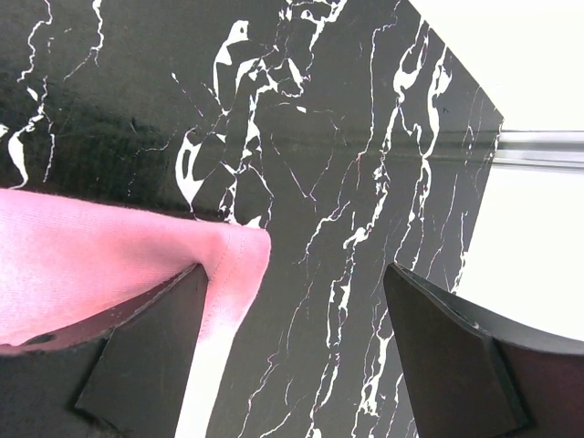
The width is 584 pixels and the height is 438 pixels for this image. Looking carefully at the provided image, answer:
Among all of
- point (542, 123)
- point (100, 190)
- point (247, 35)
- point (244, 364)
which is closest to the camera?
point (100, 190)

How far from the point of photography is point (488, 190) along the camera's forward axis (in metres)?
0.373

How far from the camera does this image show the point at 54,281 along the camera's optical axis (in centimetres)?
11.7

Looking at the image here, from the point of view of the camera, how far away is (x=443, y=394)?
0.281ft

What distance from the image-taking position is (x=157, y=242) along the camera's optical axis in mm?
132

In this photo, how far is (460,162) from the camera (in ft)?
0.949

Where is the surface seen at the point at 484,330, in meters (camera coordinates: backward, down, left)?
(-0.076, 0.023, -0.041)

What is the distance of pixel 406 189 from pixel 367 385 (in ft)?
0.474

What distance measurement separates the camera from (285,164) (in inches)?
6.85

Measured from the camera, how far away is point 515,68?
0.252 meters

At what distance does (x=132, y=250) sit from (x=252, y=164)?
0.207ft

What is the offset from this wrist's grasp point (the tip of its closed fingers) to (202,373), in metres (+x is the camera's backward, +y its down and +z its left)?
(-0.011, 0.049, 0.040)

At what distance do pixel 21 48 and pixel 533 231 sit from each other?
1.288 ft

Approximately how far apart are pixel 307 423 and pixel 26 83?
0.728 ft

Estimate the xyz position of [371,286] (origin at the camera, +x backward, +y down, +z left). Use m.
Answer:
(-0.240, 0.043, -0.051)

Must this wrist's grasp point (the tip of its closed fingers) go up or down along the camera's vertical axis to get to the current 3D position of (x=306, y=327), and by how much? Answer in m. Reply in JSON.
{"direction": "down", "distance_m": 0.040}

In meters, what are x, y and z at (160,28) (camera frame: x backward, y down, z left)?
(-0.126, -0.069, 0.048)

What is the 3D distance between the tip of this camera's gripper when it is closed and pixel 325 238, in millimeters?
57

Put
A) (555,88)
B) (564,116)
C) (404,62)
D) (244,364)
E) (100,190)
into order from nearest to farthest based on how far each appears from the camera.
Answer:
(100,190), (244,364), (404,62), (555,88), (564,116)

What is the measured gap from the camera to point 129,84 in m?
0.123

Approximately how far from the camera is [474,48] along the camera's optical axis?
0.243 metres

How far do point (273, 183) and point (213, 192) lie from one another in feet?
0.103

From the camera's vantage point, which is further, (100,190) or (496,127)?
(496,127)

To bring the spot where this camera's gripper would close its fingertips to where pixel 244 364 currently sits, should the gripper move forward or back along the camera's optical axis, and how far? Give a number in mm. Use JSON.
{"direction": "forward", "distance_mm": 31}

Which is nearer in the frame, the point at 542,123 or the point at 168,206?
the point at 168,206

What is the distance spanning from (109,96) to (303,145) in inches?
3.52

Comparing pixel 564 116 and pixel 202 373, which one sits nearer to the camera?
pixel 202 373
